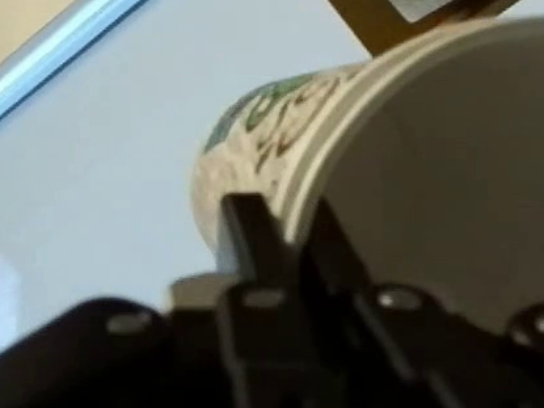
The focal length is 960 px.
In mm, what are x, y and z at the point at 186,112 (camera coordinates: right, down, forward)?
(-113, -122, 1274)

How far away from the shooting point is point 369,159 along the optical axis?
0.218 meters

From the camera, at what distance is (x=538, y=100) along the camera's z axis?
0.205m

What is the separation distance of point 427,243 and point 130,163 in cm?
109.0

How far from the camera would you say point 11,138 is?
141.2 centimetres

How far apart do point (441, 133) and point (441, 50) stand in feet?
0.127

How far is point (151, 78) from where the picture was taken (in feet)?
4.314

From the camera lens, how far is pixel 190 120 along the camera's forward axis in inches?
49.80

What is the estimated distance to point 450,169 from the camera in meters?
0.220

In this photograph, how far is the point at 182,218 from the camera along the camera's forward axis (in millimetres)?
1232

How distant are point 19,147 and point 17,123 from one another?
41 millimetres

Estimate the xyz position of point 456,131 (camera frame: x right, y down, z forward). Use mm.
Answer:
(38, -16, 214)

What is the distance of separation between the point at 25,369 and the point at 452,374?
0.155 ft

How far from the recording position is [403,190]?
0.223 meters

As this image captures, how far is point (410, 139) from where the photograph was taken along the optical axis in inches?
8.53

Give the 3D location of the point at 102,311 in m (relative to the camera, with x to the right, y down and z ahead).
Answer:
(-0.021, 0.014, 0.120)

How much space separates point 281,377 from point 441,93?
0.377 ft

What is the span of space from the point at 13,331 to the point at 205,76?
1.445 feet
